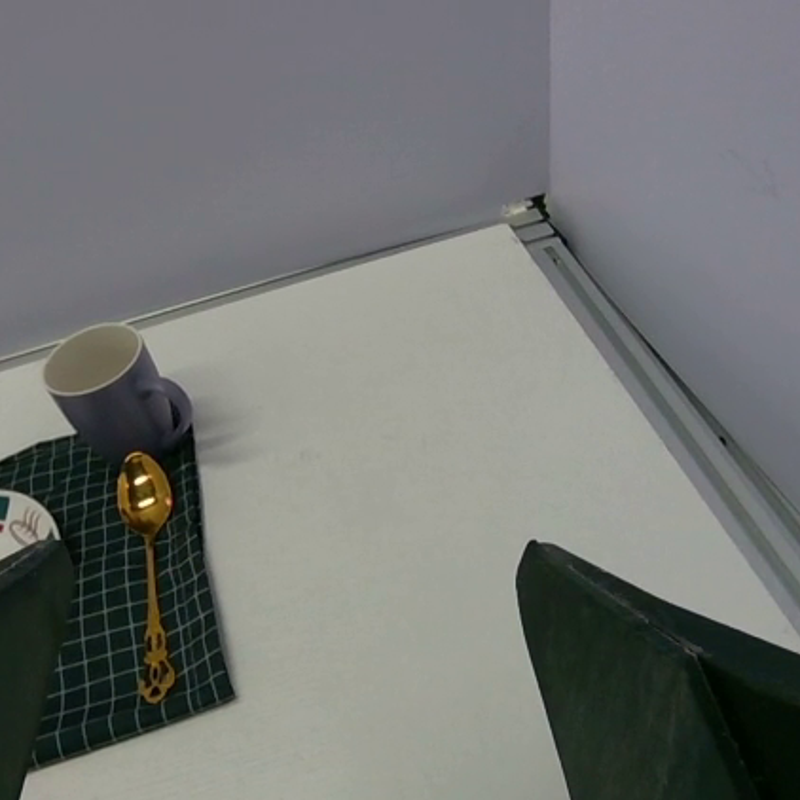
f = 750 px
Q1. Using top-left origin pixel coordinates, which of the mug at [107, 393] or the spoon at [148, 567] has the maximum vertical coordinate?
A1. the spoon

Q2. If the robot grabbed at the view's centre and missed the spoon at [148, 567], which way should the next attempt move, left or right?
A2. left

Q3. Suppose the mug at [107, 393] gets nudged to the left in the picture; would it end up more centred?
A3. no

